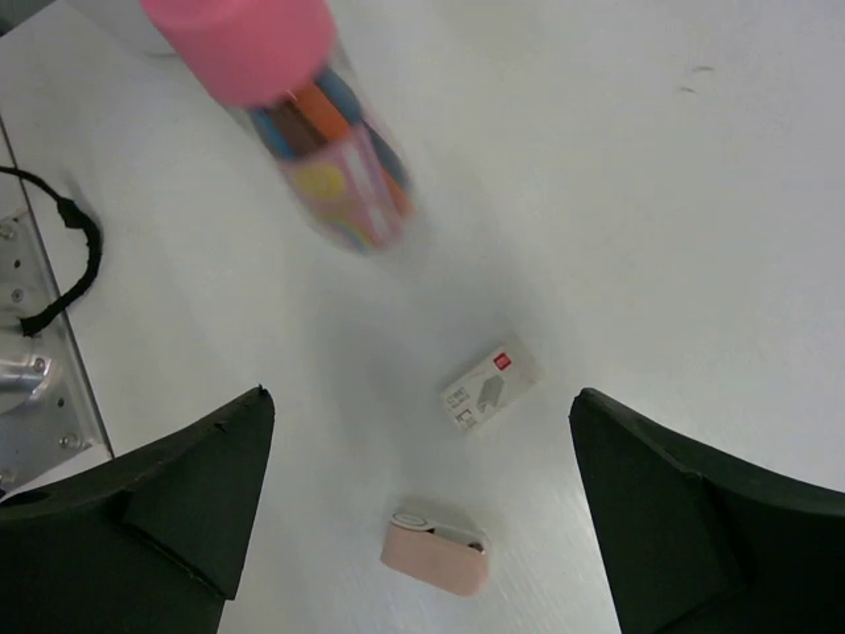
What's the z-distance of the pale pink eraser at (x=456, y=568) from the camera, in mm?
282mm
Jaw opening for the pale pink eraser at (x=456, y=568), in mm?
24mm
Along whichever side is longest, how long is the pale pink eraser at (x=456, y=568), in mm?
61mm
